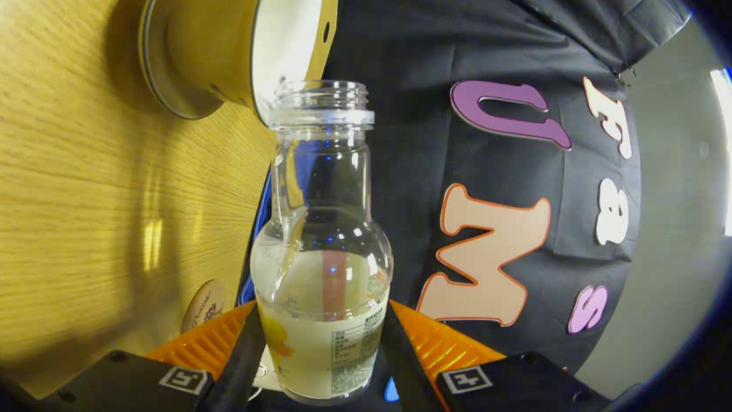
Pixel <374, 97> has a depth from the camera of 0.636 meters.
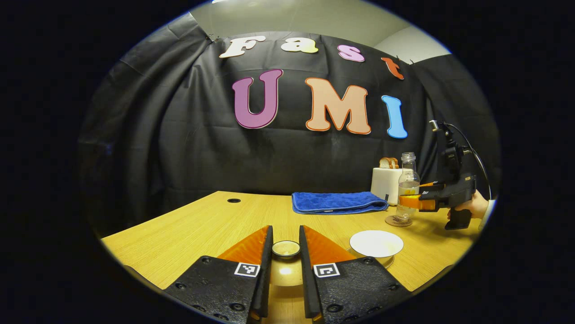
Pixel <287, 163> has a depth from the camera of 0.638 meters.
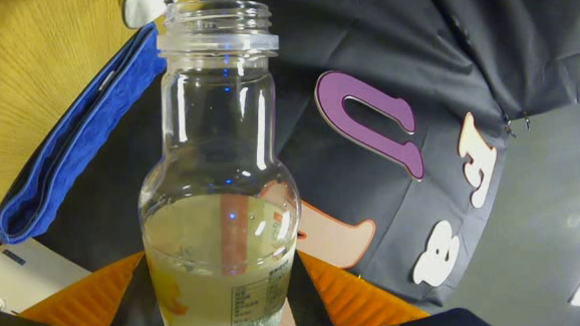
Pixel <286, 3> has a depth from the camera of 0.706 meters.
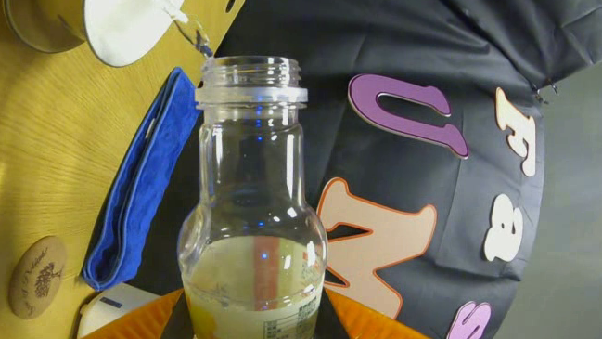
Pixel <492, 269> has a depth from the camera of 0.779 meters.
